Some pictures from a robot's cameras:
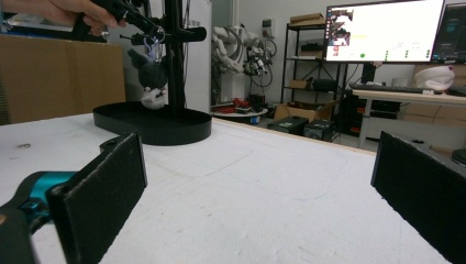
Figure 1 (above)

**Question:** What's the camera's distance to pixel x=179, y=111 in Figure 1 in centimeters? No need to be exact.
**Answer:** I'd say 56 centimeters.

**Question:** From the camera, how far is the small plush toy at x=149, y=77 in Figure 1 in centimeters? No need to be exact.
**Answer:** Depth: 50 centimeters.

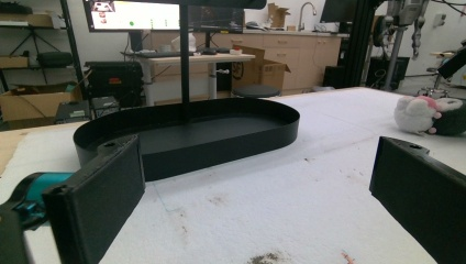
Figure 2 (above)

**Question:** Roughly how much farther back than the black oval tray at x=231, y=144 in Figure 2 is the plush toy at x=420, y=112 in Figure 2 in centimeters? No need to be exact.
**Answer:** Around 9 centimeters, I think.

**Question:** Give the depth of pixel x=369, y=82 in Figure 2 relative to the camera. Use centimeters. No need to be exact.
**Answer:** About 349 centimeters.

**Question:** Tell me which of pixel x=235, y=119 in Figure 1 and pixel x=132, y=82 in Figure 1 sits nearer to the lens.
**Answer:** Going with pixel x=132, y=82 in Figure 1.

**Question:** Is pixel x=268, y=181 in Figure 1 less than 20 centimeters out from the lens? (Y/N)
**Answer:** N

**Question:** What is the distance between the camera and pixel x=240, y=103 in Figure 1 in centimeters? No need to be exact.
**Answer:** I'd say 311 centimeters.

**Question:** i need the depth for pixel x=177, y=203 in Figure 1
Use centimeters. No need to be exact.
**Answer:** Around 24 centimeters.

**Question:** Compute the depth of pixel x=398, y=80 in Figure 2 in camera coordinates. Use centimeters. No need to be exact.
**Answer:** About 349 centimeters.

